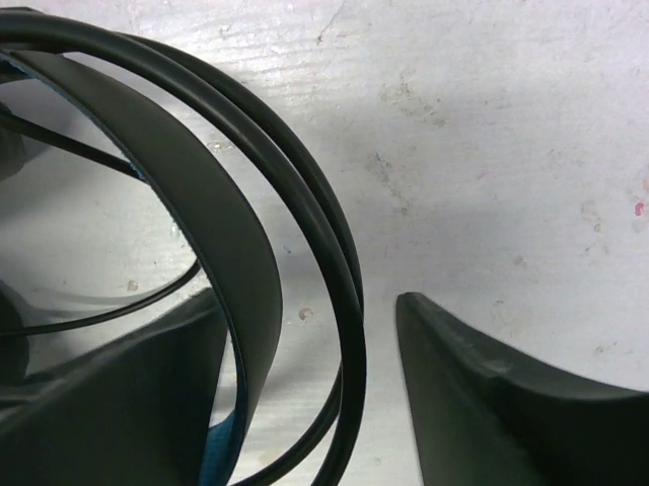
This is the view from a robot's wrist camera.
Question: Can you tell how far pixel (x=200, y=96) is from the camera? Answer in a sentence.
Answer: That's 0.095 m.

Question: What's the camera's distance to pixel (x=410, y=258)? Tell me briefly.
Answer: 0.191 m or so.

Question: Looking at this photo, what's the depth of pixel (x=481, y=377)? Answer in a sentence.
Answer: Pixel (x=481, y=377) sits about 0.076 m away.

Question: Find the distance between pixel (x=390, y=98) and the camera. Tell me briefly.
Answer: Estimated at 0.173 m.

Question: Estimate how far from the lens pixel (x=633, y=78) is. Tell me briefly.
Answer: About 0.170 m from the camera.

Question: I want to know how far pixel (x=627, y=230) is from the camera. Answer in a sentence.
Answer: It's about 0.188 m away.

